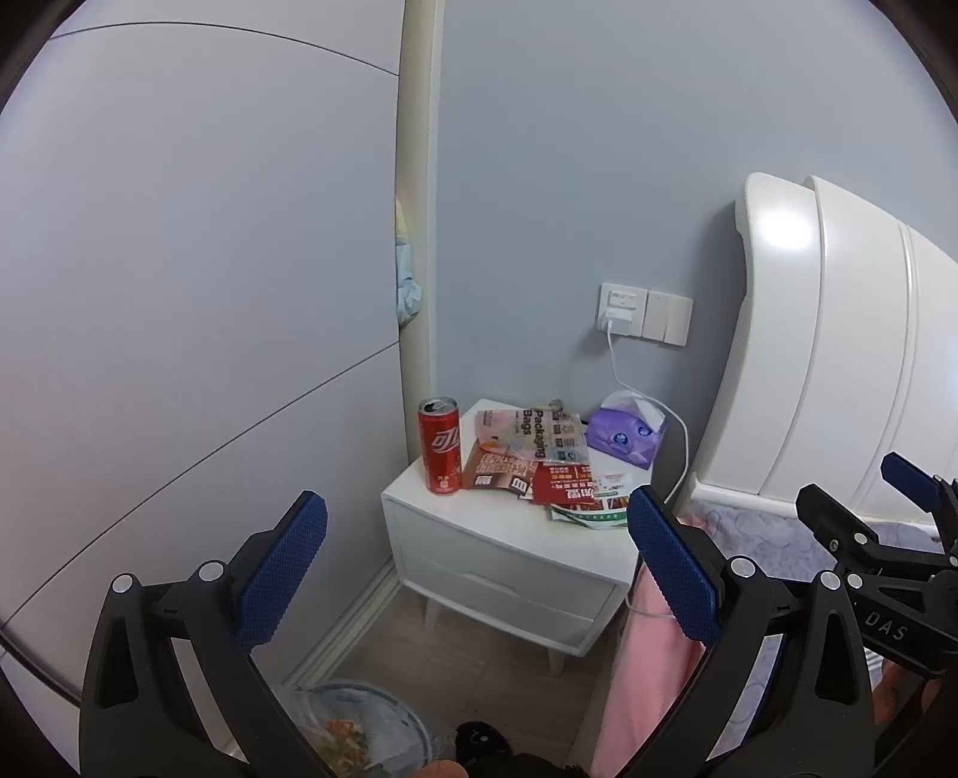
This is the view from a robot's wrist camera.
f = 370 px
[request] Two claims: the purple tissue pack at (626, 433) is to the left of the white nightstand at (479, 532), or the purple tissue pack at (626, 433) is to the right of the white nightstand at (479, 532), from the camera's view. Which direction appears in the false claim: left or right?
[reply] Left
[request] Nudging the purple tissue pack at (626, 433) so it sits nearer the image's vertical centre line means moving it which way, left or right?
[reply] Left
